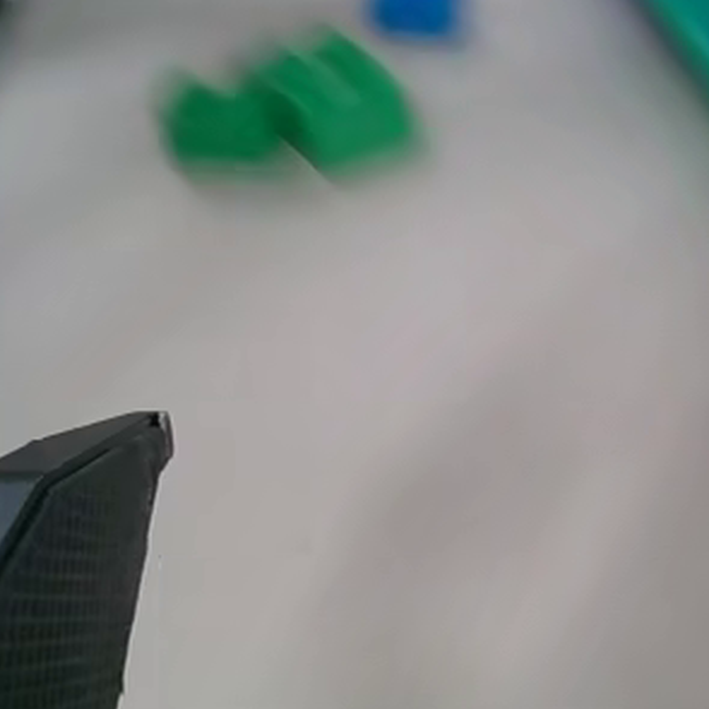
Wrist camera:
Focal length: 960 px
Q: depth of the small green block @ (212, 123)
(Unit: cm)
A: ~26.1 cm
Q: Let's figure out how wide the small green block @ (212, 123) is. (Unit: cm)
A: ~2.0 cm
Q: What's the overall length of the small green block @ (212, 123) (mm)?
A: ~30 mm
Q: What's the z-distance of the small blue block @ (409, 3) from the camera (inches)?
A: ~12.6 in
